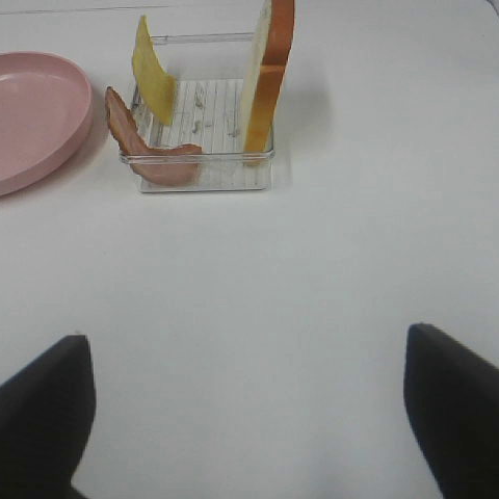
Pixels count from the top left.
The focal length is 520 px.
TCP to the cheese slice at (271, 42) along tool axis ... 333 millimeters
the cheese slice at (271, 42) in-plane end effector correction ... Right: 29 millimeters, up: 64 millimeters
